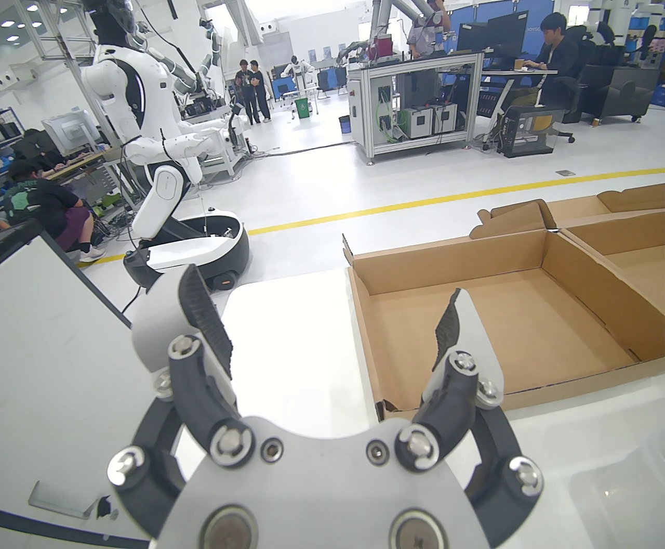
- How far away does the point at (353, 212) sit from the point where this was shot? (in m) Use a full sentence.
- The camera sees the point at (353, 212) at a depth of 2.11m.
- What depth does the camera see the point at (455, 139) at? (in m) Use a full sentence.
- The range from the camera to the point at (455, 139) is 2.79m.
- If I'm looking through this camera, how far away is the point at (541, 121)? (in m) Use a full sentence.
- In this image, the depth of the point at (541, 121) is roughly 2.27m.
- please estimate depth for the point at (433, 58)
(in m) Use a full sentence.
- From where the picture was taken, the point at (433, 58) is about 2.38m away.
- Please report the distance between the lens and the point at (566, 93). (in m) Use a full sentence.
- In camera coordinates, the point at (566, 93) has a depth of 2.31m.
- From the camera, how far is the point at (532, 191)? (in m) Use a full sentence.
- From the lens, the point at (532, 191) is about 1.91m away.
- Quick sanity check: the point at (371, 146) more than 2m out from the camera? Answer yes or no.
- Yes.
